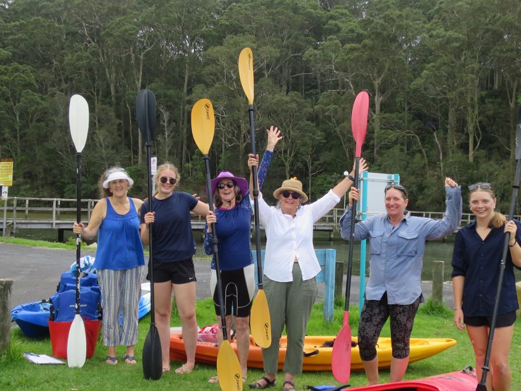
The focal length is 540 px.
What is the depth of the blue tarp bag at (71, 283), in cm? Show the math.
Edges: (58, 283), (97, 277)
Real span: about 37.3 cm
Apparent span = sqrt((97 - 58)^2 + (283 - 277)^2) = 39 px
Depth = focal length * real span / apparent span = 540 * 37.3 / 39 = 516.5 cm
